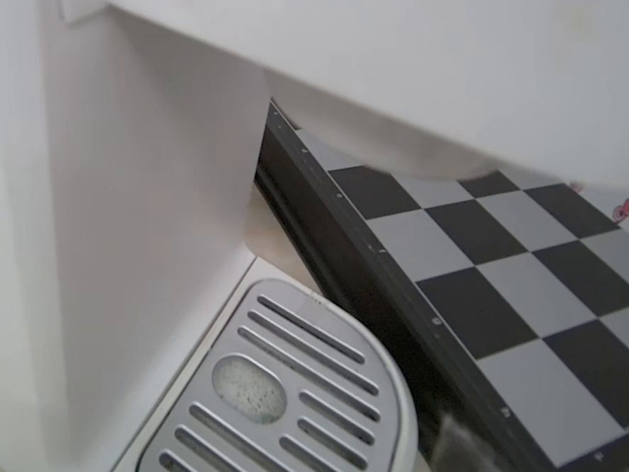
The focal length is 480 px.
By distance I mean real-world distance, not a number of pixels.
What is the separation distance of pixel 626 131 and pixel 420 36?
0.89 inches

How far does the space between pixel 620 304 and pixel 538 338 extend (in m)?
0.055

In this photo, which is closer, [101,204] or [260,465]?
[101,204]

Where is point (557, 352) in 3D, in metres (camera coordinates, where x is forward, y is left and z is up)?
(0.221, -0.091, -0.041)

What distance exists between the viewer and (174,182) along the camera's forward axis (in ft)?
0.388

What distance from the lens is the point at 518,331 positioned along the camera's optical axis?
22.3 centimetres

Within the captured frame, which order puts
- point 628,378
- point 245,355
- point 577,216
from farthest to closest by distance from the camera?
point 577,216
point 628,378
point 245,355

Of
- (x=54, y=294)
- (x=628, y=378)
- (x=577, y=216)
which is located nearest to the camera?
(x=54, y=294)

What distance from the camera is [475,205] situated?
0.279 m

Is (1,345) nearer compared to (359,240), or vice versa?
(1,345)

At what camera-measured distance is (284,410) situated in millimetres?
176

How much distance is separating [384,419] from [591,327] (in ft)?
0.347

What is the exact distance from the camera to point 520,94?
0.058m

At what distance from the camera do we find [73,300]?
9.4cm

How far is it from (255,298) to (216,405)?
0.048 meters

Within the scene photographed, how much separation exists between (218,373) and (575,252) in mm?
191

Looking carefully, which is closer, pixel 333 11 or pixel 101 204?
pixel 333 11

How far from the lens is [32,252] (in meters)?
0.081

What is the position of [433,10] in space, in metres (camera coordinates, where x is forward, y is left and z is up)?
(0.056, -0.013, 0.023)

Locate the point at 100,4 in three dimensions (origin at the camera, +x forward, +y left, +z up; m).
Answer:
(0.065, 0.032, 0.033)

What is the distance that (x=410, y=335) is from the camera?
205 mm

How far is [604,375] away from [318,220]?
124 mm

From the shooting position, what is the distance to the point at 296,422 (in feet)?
0.569
